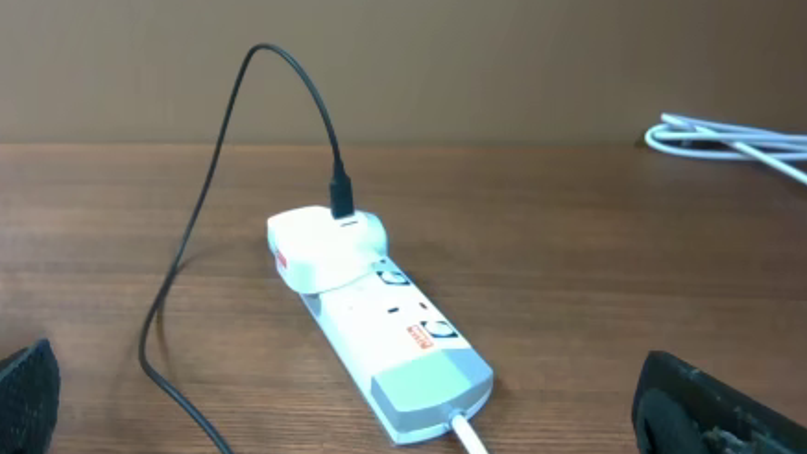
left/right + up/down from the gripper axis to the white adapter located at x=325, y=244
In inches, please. 0.6 inches left, 5.2 inches down
